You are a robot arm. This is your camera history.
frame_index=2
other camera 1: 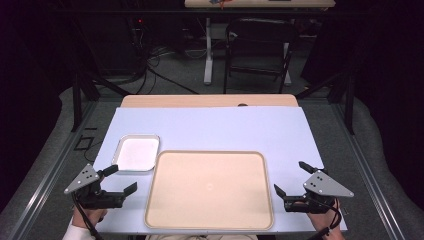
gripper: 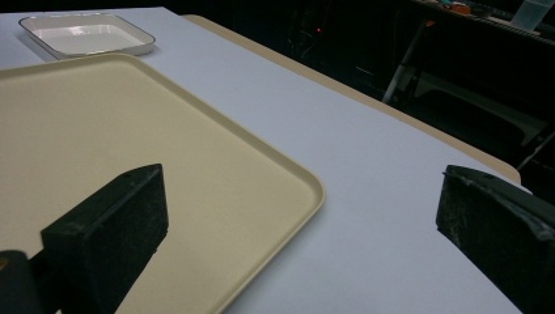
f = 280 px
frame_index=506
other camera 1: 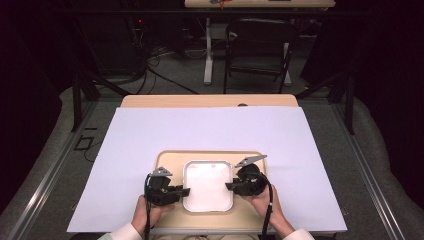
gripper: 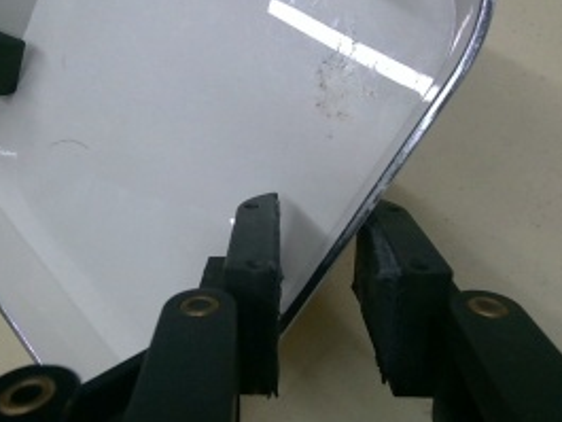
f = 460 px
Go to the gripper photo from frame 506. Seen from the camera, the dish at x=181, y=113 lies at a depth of 12 cm.
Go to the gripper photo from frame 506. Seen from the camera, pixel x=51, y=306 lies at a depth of 13 cm.
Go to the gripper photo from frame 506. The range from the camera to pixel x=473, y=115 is 14 cm.
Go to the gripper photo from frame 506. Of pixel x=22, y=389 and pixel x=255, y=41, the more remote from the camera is pixel x=255, y=41.
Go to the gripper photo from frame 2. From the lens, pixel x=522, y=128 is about 112 cm away.
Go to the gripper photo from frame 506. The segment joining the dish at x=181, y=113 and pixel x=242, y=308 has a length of 6 cm.
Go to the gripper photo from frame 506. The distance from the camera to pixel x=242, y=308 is 7 cm.
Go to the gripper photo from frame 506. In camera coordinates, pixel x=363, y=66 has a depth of 9 cm.
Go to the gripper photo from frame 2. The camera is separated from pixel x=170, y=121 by 33 cm.
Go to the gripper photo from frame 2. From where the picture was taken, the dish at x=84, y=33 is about 48 cm away.
